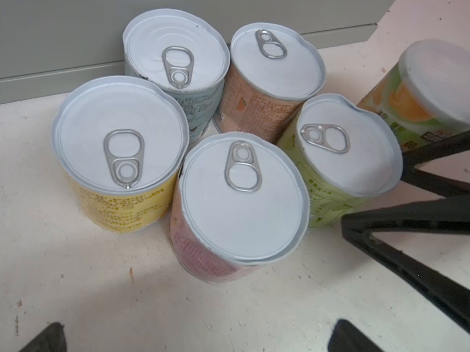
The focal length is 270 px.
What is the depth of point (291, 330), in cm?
18.0
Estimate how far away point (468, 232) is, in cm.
10.5
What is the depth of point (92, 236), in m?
0.18
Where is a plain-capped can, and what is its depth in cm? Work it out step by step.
Position in the image: (338, 140)
Endpoints: (319, 95), (361, 203)
Size in pixels = sqrt((361 - 319)^2 + (203 - 95)^2) = 116 px
Actual size: about 7.6 cm
Depth = focal length * actual size / size in pixels = 270 * 7.6 / 116 = 17.7 cm
